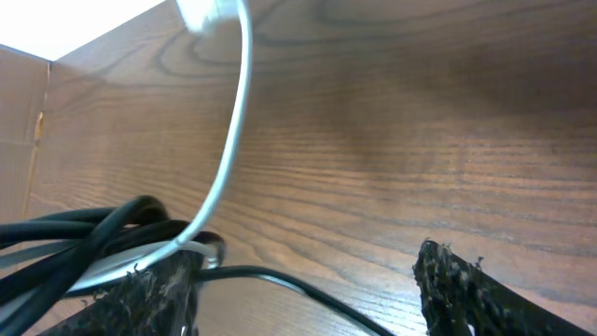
(1) how far the white plug at (198, 20) from gripper fingers
Solution: The white plug at (198, 20) is 40.5cm away.
